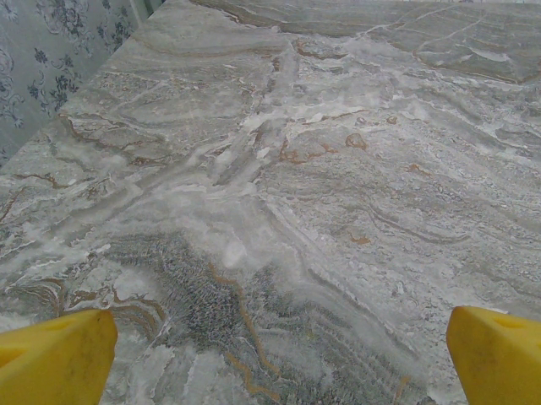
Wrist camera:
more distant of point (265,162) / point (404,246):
Point (265,162)
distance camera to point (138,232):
18 cm
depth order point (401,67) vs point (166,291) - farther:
Point (401,67)
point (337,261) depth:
16 cm
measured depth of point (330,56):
28 cm
